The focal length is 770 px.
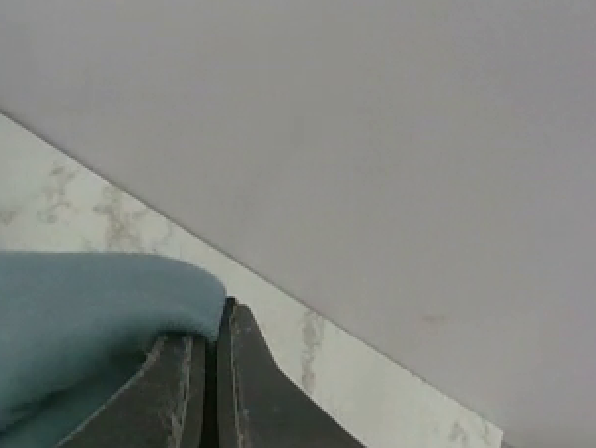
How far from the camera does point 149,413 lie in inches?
3.55

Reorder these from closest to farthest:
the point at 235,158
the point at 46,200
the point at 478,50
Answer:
the point at 478,50, the point at 235,158, the point at 46,200

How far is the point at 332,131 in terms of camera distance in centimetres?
39.3

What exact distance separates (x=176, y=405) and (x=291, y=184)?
0.353m

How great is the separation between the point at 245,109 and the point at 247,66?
33 millimetres

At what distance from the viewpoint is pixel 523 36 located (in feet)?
1.018

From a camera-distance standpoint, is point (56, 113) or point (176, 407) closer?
point (176, 407)

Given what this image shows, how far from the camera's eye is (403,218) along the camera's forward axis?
438 mm

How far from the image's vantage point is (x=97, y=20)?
37.6 cm

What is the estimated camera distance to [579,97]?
328mm

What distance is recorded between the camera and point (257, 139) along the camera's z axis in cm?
41.7

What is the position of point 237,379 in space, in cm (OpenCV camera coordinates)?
(-0.8, 2.1, 10.2)

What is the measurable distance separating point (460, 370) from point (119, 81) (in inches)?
12.72

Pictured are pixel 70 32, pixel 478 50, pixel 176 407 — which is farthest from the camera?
pixel 70 32

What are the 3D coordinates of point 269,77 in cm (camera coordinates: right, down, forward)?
(-1.5, -7.1, 37.5)

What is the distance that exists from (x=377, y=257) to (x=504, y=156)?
0.129m

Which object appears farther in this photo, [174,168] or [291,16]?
[174,168]

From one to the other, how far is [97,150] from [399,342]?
0.254m

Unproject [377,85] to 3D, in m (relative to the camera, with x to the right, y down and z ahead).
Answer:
(0.036, -0.063, 0.357)

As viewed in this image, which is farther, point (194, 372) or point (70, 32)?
point (70, 32)

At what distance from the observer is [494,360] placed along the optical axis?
1.782ft

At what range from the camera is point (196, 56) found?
37.6 centimetres

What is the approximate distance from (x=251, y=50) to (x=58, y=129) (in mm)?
168
